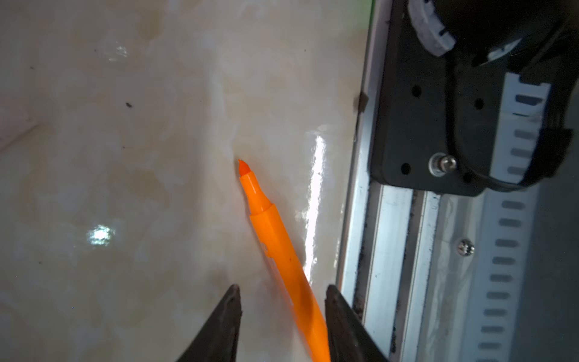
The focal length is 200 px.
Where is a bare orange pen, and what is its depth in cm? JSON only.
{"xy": [266, 220], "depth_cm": 10.2}
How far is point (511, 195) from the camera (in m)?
0.131
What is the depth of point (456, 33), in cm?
9.9
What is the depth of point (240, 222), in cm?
11.4
